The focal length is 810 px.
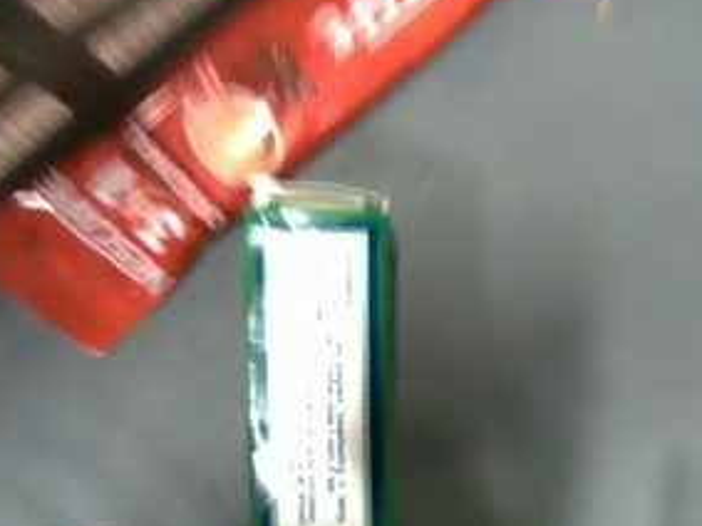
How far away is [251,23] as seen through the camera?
0.166 meters

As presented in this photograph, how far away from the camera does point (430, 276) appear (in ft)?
0.592

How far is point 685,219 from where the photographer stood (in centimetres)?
17.8

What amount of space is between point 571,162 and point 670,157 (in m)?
0.024

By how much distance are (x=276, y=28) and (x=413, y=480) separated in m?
0.101

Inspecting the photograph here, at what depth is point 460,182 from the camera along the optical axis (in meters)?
0.179

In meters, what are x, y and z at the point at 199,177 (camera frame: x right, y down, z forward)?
(-0.029, -0.017, 0.169)

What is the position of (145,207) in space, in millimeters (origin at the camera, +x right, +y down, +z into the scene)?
(-40, -11, 170)

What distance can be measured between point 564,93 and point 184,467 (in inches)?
4.66

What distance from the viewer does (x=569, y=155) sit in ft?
0.586

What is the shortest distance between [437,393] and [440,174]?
0.049 metres

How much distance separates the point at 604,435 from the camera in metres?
0.181

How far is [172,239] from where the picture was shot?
0.172m

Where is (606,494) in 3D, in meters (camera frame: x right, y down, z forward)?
(0.060, 0.055, 0.181)

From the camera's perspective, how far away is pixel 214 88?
0.548ft

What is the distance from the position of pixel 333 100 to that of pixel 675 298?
9.0 centimetres

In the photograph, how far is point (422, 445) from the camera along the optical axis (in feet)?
0.598

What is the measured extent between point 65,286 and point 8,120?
3.8 centimetres
